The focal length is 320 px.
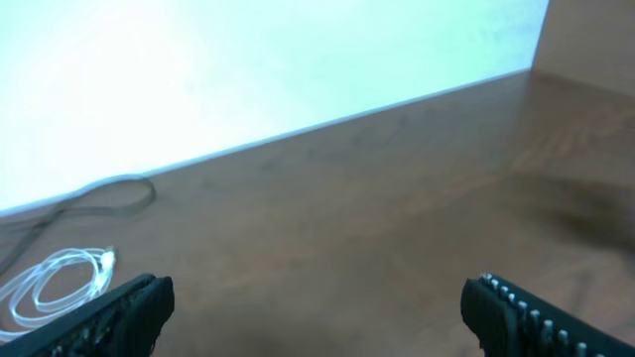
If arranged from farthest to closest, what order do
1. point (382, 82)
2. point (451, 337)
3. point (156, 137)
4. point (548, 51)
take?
1. point (548, 51)
2. point (382, 82)
3. point (156, 137)
4. point (451, 337)

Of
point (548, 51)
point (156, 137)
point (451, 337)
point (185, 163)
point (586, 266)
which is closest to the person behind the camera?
point (451, 337)

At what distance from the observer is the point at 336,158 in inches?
24.72

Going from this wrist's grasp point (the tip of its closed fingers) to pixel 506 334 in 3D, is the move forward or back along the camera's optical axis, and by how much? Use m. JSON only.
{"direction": "back", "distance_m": 0.022}

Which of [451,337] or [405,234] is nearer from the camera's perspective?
[451,337]

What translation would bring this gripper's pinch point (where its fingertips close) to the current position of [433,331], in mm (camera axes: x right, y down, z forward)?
(119, 126, 241)

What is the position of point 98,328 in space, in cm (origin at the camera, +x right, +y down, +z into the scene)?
(-4.5, 3.0, 6.4)

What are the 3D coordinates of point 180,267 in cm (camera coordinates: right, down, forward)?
(-18.7, 11.8, 42.8)

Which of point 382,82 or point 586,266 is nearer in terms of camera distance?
point 586,266

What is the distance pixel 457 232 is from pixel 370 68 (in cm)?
43.6

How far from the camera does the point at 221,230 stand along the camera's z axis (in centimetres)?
48.1

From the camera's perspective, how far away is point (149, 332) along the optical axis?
83 millimetres

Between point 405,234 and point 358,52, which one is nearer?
point 405,234

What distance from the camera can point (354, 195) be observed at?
52.9cm

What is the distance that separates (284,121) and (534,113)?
56.9 cm

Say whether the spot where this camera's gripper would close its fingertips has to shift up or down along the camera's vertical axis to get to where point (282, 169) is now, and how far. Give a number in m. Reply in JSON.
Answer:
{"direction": "up", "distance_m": 0.053}

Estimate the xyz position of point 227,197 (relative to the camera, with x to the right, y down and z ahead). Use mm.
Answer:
(-156, 32, 544)

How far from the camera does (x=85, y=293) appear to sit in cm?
40.1

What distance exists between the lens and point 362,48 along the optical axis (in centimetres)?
69.4

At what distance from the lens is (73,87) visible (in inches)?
19.95

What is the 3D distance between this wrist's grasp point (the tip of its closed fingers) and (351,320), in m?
0.286

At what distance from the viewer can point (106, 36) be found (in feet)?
1.622

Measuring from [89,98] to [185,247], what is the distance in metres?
0.302

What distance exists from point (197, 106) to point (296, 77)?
0.202 meters

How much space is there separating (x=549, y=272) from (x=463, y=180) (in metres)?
0.195

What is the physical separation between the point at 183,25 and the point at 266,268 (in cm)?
41.9

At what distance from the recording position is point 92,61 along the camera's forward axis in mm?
502
